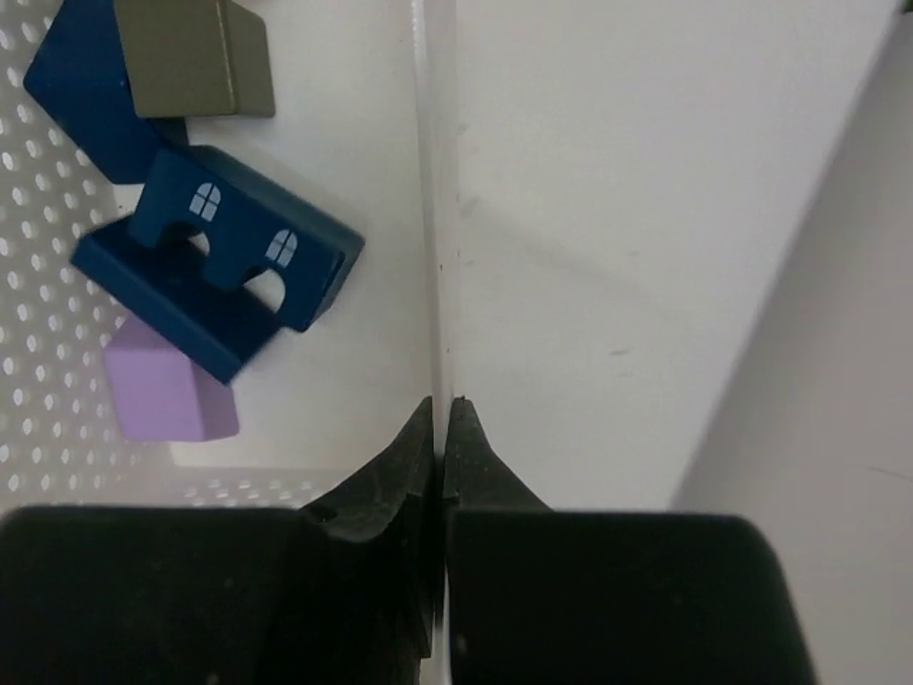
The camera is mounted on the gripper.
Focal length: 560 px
* **the lavender block at <169, 393> vs the grey block at <193, 59> nearer:** the grey block
